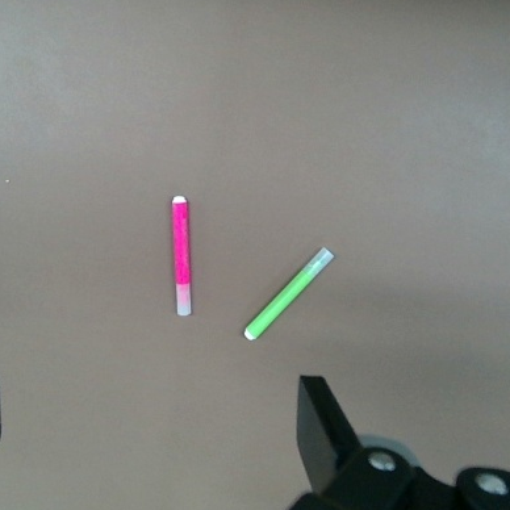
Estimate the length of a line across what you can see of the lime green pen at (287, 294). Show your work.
Physical span ≈ 13.0 cm
Edges: (247, 336), (329, 252)
Span in pixels = sqrt((329 - 247)^2 + (336 - 252)^2) = 117 px
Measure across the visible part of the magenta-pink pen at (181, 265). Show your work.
Physical span ≈ 13.5 cm
Edges: (179, 196), (183, 315)
Span in pixels = sqrt((183 - 179)^2 + (315 - 196)^2) = 119 px
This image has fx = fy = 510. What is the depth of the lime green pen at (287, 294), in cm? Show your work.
Depth = focal length * physical span / span in pixels = 510 * 13.0 / 117 = 56.7 cm
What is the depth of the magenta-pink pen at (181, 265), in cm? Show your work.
Depth = focal length * physical span / span in pixels = 510 * 13.5 / 119 = 57.9 cm
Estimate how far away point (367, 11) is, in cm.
54.1
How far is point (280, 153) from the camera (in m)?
0.559
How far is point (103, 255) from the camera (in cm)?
58.0
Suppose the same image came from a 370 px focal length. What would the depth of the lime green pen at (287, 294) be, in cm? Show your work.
Depth = focal length * physical span / span in pixels = 370 * 13.0 / 117 = 41.1 cm
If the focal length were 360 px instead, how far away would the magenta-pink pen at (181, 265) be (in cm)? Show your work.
Depth = focal length * physical span / span in pixels = 360 * 13.5 / 119 = 40.8 cm
